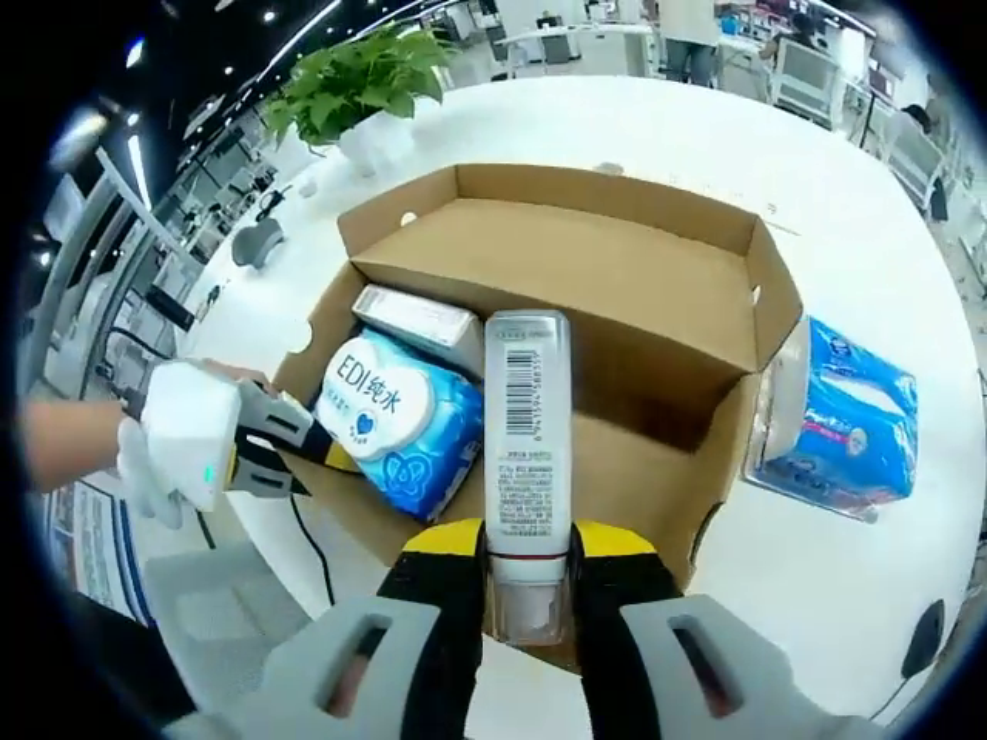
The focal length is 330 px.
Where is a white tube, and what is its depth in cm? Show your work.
Pixel: (529, 373)
Edge pixels: (485, 477), (569, 477)
Size in the image = 569 - 485 = 84 px
Real size ≈ 2.6 cm
Depth = focal length · real size / size in the image = 330 · 2.6 / 84 = 10.2 cm
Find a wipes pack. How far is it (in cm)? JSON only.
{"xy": [406, 417], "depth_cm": 18.9}
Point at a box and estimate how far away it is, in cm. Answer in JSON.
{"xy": [670, 281], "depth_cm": 17.5}
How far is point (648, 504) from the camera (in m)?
0.19
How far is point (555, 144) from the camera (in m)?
0.40
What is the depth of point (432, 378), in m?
0.20
